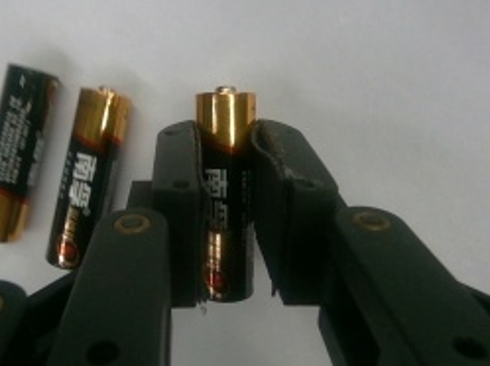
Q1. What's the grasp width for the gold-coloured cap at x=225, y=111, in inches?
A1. 0.5 inches

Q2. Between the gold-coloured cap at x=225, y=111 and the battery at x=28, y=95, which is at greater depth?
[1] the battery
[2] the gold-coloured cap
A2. 1

